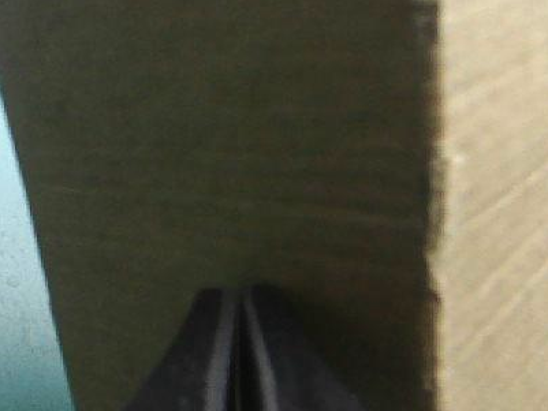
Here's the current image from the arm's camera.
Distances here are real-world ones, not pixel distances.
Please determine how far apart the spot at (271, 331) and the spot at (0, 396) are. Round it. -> roughly 14 inches
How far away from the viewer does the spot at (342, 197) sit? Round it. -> roughly 4 inches
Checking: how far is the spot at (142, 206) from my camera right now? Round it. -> roughly 5 inches
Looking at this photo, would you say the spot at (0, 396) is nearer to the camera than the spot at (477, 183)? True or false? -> false
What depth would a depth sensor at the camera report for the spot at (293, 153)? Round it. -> roughly 4 inches
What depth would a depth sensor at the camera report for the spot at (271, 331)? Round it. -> roughly 4 inches
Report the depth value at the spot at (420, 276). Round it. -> roughly 4 inches
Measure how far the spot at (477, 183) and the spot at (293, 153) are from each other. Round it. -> roughly 1 inch
